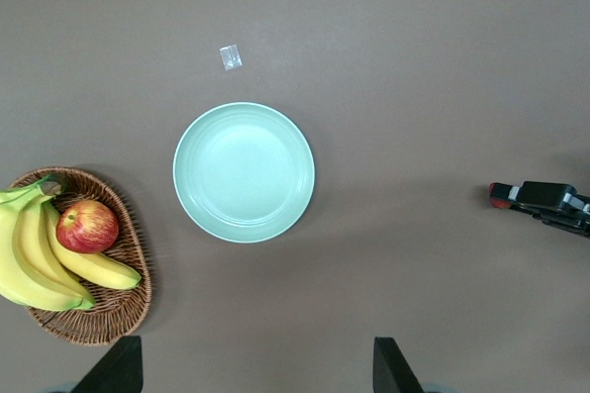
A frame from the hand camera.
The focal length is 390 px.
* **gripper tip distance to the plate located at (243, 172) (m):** 0.414
